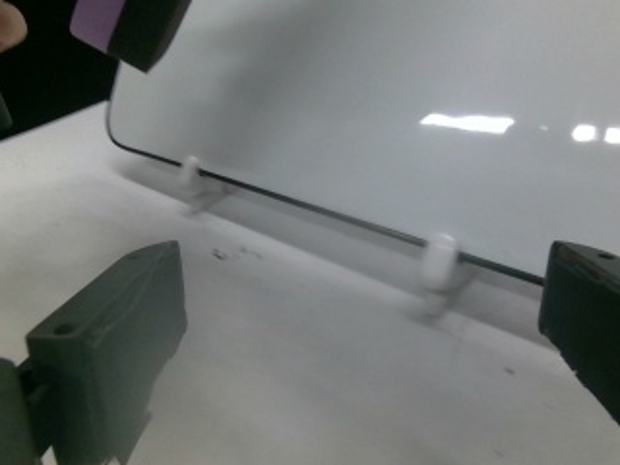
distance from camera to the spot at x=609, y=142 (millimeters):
139
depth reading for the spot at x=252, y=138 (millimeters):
238
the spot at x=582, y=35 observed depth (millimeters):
147
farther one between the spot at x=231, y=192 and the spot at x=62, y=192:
spot at x=62, y=192
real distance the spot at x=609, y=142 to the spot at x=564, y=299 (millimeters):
84
